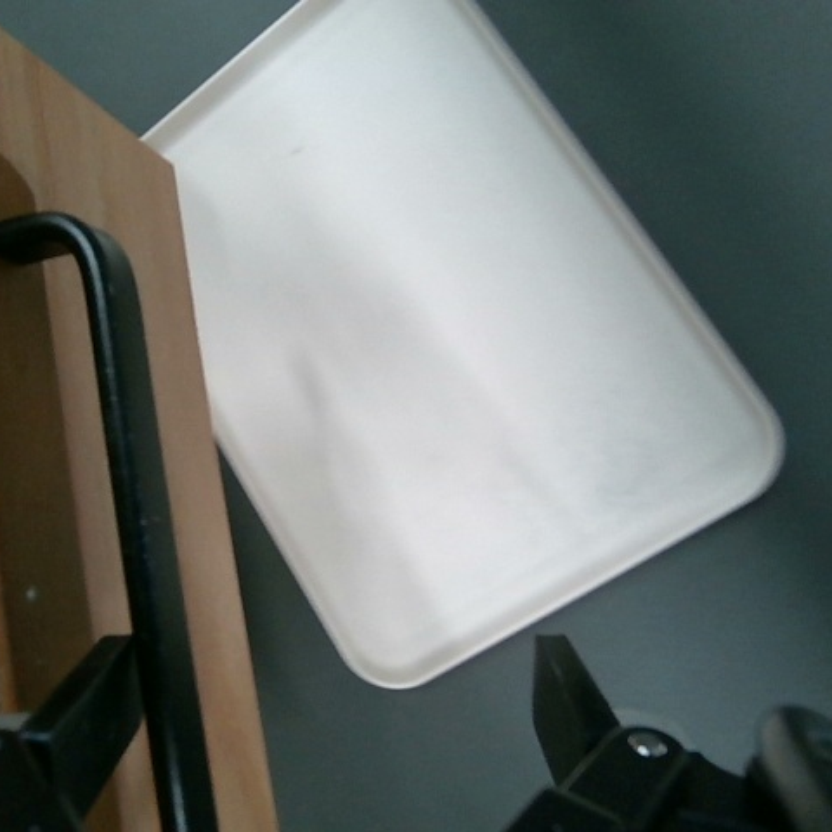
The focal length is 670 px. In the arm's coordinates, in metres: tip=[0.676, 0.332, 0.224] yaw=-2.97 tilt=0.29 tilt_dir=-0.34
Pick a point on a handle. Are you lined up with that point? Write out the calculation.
Handle: pixel (141, 522)
Spot straight below the gripper: (462, 514)
Offset right in the image ≈ -0.035 m
Offset up in the image ≈ 0.030 m
Image right, in the arm's axes = (cos(yaw), sin(yaw)) = (cos(-2.97), sin(-2.97)) = (-0.985, -0.171)
Image up, in the arm's axes = (-sin(yaw), cos(yaw)) = (0.171, -0.985)
Move = offset right × image right + offset up × image up = -0.035 × (-0.985, -0.171) + 0.030 × (0.171, -0.985) = (0.040, -0.024) m
Target = tip + move = (0.676, 0.332) + (0.040, -0.024) = (0.716, 0.308) m
Length of the move = √(0.040² + (-0.024)²) = 0.047 m
Lined up (within 0.02 m)? 0.047 ≥ 0.02, so no
